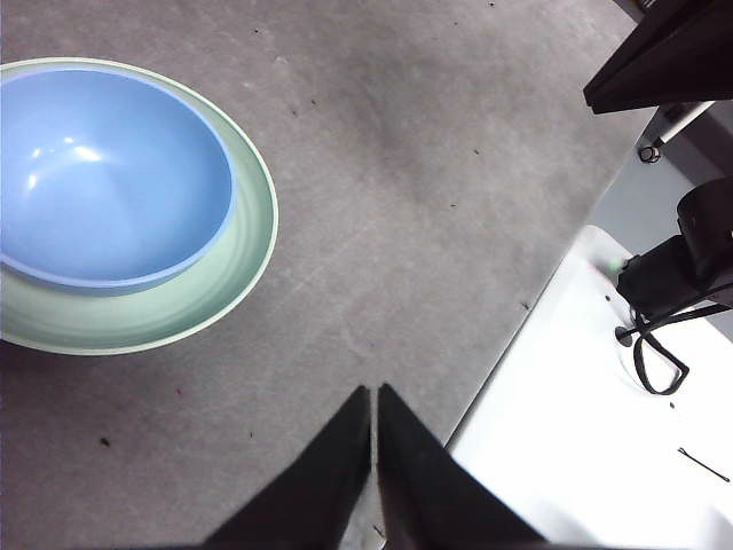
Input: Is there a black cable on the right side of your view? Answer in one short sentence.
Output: Yes, a black cable is visible on the right.
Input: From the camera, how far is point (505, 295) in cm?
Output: 43.5 centimetres, roughly.
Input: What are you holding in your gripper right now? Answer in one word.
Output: Nothing
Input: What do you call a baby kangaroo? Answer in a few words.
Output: A joey
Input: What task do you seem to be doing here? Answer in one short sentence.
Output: I seem to be stacking or unstacking dishes.
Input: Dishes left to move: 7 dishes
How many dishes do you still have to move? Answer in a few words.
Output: 7 dishes
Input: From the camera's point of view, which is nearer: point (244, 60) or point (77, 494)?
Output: That would be point (77, 494).
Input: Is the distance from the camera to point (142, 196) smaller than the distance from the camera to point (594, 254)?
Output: yes
